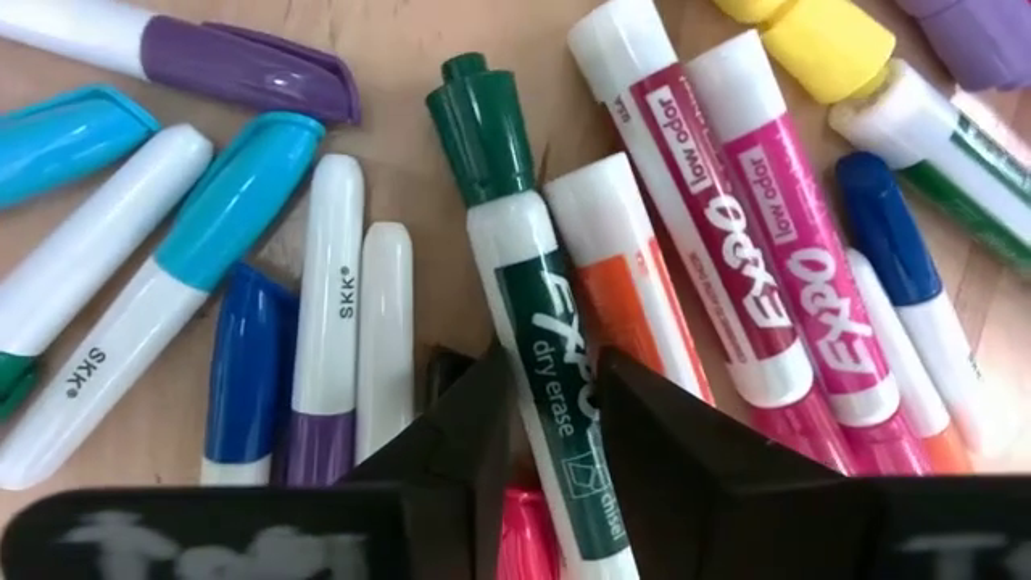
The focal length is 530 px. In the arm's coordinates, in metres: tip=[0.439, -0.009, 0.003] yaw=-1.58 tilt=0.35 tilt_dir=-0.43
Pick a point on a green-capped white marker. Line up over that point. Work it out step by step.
Green-capped white marker: at (516, 256)
Where the gripper would land: (562, 379)
Gap right in the image ≈ -0.011 m
Gap up in the image ≈ 0.025 m
Image right, in the arm's axes = (cos(yaw), sin(yaw)) = (cos(-1.58), sin(-1.58)) = (-0.009, -1.000)
Image up, in the arm's axes = (-sin(yaw), cos(yaw)) = (1.000, -0.009)
Move = gap right × image right + gap up × image up = -0.011 × (-0.009, -1.000) + 0.025 × (1.000, -0.009) = (0.025, 0.011) m
New position = tip + move = (0.439, -0.009) + (0.025, 0.011) = (0.464, 0.002) m
Length of the move = √(0.025² + 0.011²) = 0.027 m
Lined up before moving (within 0.02 m)? 0.027 ≥ 0.02, so no
